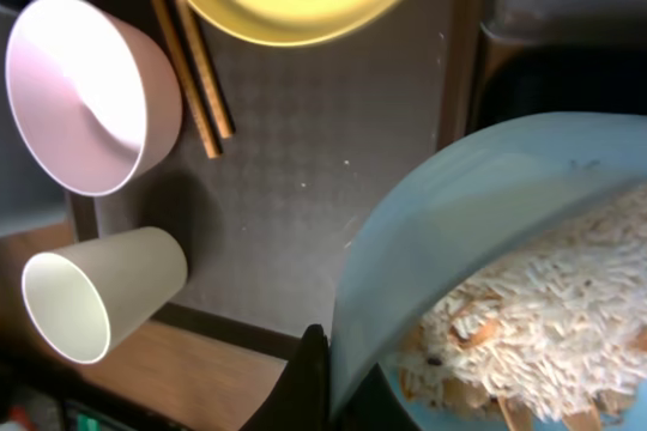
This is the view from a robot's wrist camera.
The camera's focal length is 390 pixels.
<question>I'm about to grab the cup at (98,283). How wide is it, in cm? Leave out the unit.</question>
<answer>7.0</answer>
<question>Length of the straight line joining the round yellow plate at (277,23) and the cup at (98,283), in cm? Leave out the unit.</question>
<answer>18.3</answer>
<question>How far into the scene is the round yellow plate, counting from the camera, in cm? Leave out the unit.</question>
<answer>22.0</answer>
